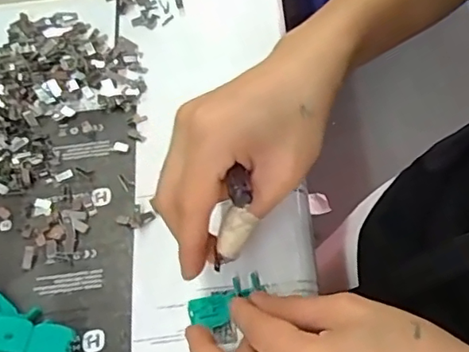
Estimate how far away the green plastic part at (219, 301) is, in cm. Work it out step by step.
Edge pixels: (189, 323), (264, 287)
Actual size ≈ 4.7 cm
Size in pixels = sqrt((264 - 189)^2 + (323 - 287)^2) = 83 px
Focal length ≈ 560 px
Depth = focal length * actual size / size in pixels = 560 * 4.7 / 83 = 31.7 cm
